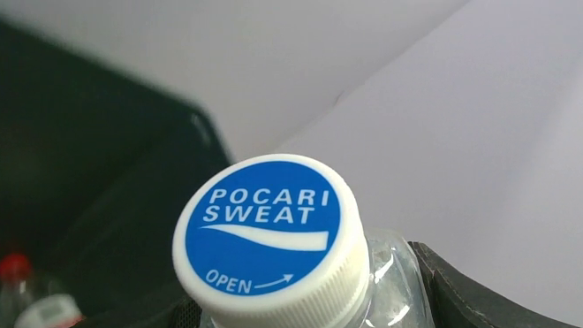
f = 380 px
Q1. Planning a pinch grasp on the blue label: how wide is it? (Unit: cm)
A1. 3.2 cm

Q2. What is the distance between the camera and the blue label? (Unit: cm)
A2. 7.8 cm

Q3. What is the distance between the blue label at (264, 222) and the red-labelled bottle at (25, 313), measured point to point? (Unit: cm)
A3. 52.8 cm

